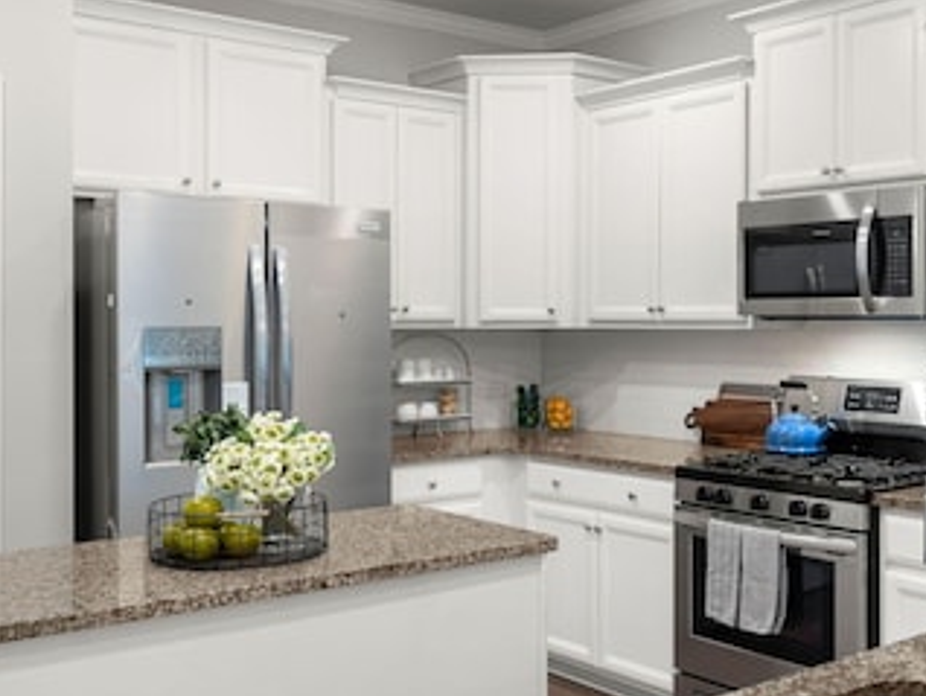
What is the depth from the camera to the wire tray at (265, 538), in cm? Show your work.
Opposite edges: (146, 534), (330, 528)
Real span across the view ≈ 36.3 cm
Span in the image = √((330 − 146)² + (534 − 528)²) = 184 px
Focal length ≈ 1180 px
Distance from the camera = focal length × real span / span in the image = 1180 × 36.3 / 184 = 232.8 cm
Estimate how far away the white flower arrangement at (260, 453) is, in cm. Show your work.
Opposite edges: (202, 458), (336, 458)
Real span across the view ≈ 26.1 cm
Span in the image = 336 − 202 = 134 px
Distance from the camera = focal length × real span / span in the image = 1180 × 26.1 / 134 = 229.8 cm
